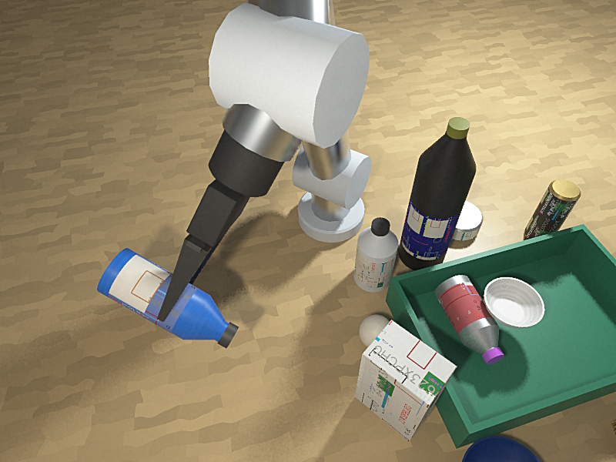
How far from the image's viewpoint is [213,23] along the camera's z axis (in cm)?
148.5

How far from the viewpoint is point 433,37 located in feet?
4.605

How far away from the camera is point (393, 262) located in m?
0.783

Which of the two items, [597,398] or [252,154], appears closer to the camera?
[252,154]

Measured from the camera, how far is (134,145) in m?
1.107

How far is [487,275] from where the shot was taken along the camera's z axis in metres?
0.849

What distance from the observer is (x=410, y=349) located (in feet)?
1.947

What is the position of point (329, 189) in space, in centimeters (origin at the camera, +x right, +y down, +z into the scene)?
(3.7, -7.4, 80.6)

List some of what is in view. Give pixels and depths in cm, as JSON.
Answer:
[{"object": "can", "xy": [553, 209], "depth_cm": 81.7}, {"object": "bottle", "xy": [437, 197], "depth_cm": 70.4}]

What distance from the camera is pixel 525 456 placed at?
0.636m

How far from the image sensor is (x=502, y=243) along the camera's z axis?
2.947 feet

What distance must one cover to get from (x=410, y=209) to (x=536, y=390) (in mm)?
345

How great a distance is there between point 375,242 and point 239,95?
40.4 centimetres

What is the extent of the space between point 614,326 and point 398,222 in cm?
41.4

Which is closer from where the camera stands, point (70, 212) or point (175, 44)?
point (70, 212)

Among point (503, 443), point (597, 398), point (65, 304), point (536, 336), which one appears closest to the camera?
point (503, 443)

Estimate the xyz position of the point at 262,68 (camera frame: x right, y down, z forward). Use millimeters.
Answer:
(-38, -137, 383)

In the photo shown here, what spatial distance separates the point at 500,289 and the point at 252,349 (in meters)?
0.431
